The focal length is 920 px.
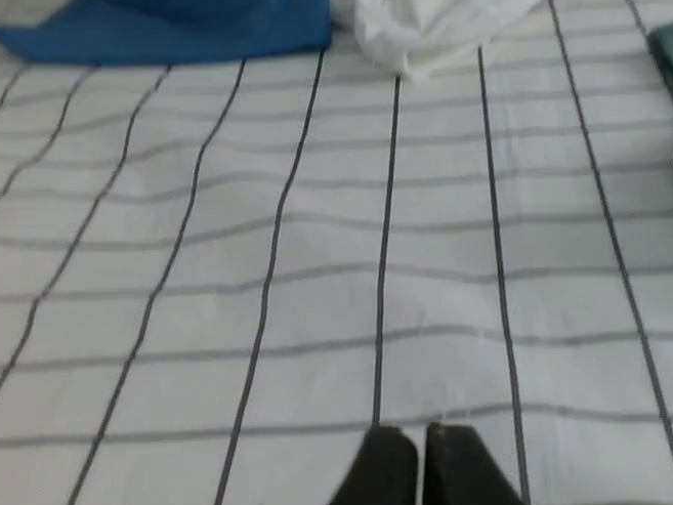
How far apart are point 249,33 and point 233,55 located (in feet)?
0.06

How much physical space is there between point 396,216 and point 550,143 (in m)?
0.09

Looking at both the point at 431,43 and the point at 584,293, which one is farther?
the point at 431,43

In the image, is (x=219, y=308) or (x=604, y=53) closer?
(x=219, y=308)

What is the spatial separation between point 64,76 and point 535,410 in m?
0.40

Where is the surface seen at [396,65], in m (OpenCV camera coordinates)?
(0.034, -0.106, 0.523)

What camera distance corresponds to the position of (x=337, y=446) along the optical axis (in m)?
0.30

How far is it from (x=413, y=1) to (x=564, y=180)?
19.3 cm

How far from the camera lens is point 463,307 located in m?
0.35

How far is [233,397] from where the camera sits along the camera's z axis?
32.9 cm

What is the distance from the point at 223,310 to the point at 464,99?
197mm

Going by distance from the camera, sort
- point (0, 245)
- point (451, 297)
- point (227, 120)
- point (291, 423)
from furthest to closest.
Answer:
point (227, 120) > point (0, 245) > point (451, 297) > point (291, 423)

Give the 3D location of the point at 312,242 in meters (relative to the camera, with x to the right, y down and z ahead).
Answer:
(-0.010, -0.004, 0.393)

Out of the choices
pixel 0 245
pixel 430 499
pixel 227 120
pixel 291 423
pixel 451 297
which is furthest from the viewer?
pixel 227 120

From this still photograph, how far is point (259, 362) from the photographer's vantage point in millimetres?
342

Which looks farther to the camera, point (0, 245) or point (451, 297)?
point (0, 245)

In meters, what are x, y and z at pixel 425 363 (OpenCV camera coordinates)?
(0.031, 0.039, 0.325)

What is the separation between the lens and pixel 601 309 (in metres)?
0.34

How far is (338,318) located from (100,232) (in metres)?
0.14

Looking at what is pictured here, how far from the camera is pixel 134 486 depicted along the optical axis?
30.4cm

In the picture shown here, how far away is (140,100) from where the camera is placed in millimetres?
542

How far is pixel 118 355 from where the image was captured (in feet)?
1.18

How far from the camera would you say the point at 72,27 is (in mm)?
645
